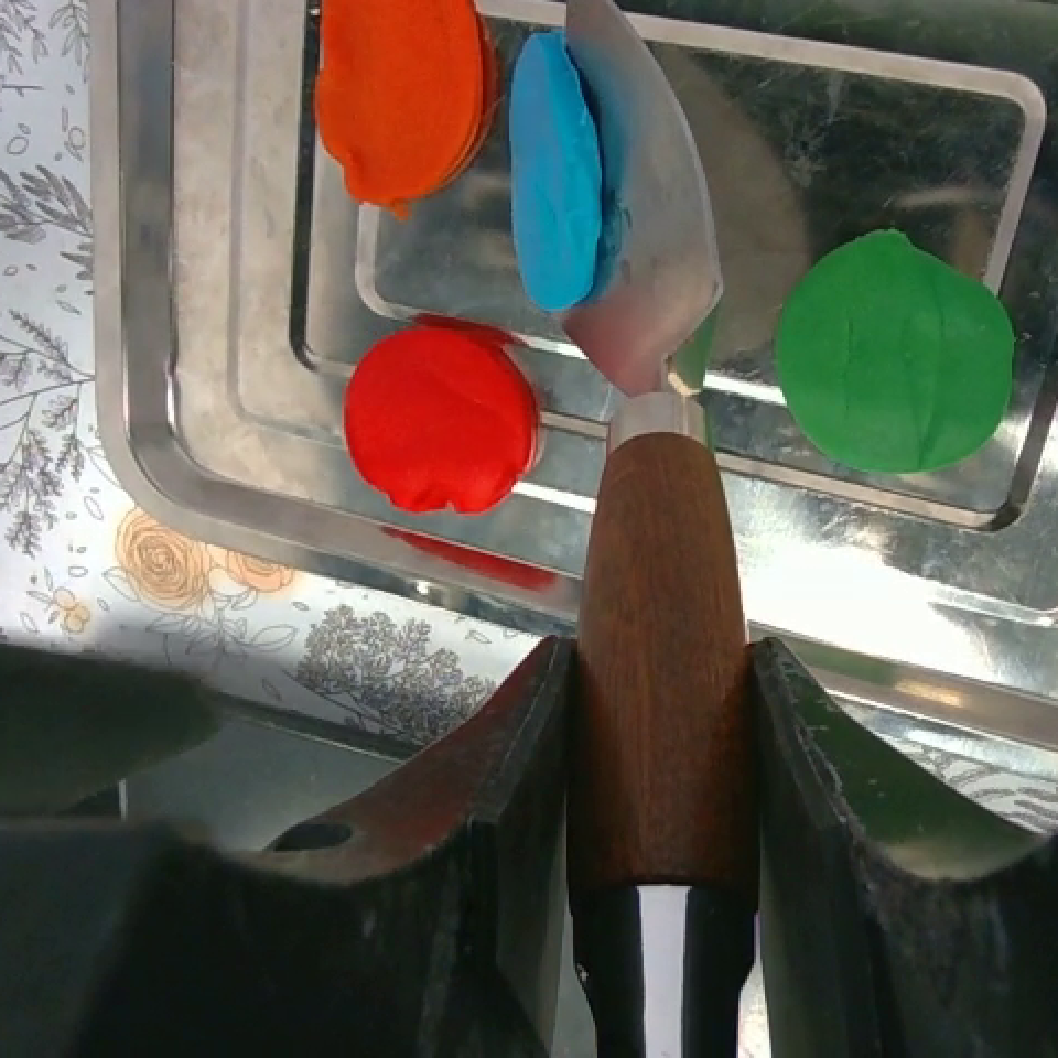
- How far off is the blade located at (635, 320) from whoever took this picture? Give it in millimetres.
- 218mm
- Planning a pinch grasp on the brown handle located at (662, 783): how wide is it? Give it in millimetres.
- 23mm
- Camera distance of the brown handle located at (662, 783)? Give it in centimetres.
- 11.4cm
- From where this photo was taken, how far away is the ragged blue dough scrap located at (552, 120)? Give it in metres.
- 0.213m
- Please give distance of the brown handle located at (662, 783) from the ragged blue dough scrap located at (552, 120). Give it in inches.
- 6.3in
